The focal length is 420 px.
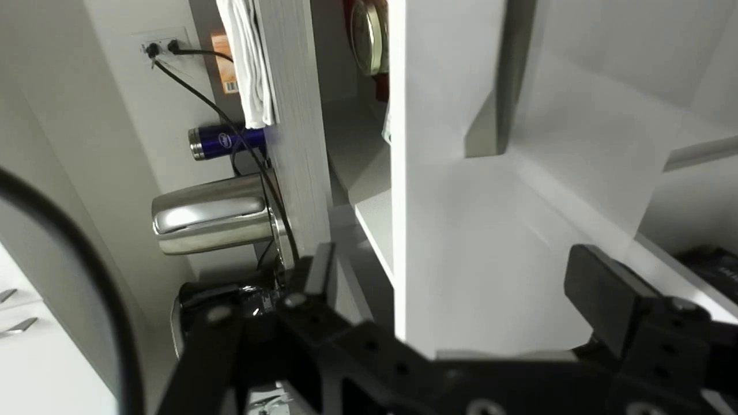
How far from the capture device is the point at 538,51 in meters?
0.212

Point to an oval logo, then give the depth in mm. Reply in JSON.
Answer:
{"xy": [224, 140], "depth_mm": 1065}

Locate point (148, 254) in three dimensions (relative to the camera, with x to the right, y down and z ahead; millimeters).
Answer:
(-628, 133, 1203)

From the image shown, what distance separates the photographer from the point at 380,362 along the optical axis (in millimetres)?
86

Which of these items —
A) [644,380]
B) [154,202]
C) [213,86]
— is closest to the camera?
[644,380]

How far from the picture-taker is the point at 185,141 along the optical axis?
106.7 centimetres

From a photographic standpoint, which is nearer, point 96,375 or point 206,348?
point 206,348

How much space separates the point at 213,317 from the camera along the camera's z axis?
0.344ft

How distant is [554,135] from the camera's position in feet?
0.824

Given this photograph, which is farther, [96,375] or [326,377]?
[96,375]

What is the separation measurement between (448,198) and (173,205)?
0.700 metres

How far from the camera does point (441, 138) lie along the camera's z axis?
22.7 cm

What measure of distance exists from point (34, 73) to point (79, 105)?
0.094 m

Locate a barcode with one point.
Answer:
[230, 87]

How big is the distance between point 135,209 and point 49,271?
290 millimetres

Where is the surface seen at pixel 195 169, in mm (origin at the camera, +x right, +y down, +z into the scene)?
(-461, -101, 1122)

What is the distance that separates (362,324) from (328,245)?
0.055 m

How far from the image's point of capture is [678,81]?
26.3 cm

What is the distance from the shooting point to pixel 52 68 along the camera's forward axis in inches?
34.05
